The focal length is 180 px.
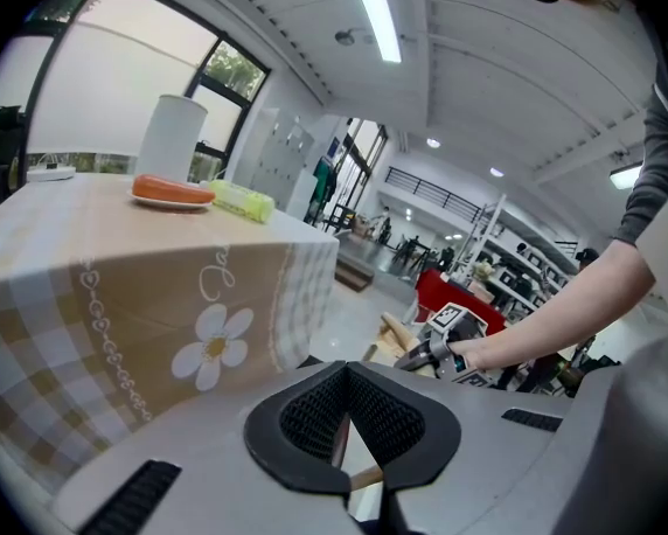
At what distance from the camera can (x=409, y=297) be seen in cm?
300.1

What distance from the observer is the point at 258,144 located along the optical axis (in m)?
1.99

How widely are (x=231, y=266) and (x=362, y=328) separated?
5.065 feet

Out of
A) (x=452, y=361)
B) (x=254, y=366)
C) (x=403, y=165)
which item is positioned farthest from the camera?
(x=403, y=165)

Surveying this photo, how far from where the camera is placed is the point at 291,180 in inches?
106.41

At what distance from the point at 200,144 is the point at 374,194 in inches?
194.30

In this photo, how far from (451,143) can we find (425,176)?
316.8 centimetres

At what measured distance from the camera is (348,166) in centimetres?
458.4

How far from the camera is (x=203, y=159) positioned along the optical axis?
1947 millimetres

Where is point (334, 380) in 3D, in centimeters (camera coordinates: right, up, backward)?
(0.0, -6.3, -8.9)

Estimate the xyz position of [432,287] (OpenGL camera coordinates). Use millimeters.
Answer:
(772, -156, -1265)

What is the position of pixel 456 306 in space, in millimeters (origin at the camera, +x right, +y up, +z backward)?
(237, -75, -296)

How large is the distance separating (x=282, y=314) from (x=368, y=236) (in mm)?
4957

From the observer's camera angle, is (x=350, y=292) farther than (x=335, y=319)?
Yes

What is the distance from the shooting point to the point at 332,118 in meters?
3.15

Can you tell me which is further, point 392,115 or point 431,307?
point 392,115

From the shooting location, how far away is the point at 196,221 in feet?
0.83

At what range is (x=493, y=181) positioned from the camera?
3895mm

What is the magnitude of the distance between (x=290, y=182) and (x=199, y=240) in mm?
2886

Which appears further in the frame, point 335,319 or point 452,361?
point 335,319

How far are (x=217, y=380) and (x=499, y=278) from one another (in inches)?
107.53

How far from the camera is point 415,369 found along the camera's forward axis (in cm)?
28.8

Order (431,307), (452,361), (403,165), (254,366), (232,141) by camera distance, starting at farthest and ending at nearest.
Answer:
1. (403,165)
2. (232,141)
3. (431,307)
4. (254,366)
5. (452,361)
